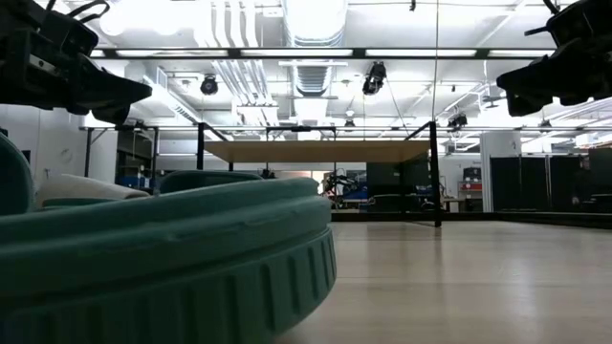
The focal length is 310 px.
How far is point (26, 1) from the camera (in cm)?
38.6
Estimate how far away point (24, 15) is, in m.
0.385
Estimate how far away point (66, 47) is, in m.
0.377
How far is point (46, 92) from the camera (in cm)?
36.3
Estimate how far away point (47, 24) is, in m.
0.365
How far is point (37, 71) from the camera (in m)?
0.320
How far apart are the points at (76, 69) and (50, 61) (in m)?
0.037
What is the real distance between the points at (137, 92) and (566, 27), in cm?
51.9
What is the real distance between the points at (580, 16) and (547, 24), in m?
0.038
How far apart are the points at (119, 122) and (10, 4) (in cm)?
17.4
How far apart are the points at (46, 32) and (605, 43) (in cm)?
61.2
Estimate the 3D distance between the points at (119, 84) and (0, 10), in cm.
16.2
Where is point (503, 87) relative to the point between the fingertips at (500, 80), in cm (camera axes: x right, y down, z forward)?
0.4, 0.7, 0.1
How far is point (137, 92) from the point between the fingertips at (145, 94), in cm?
1.0
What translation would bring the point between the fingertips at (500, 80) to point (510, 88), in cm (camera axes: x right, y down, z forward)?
1.1, 0.9, 0.1
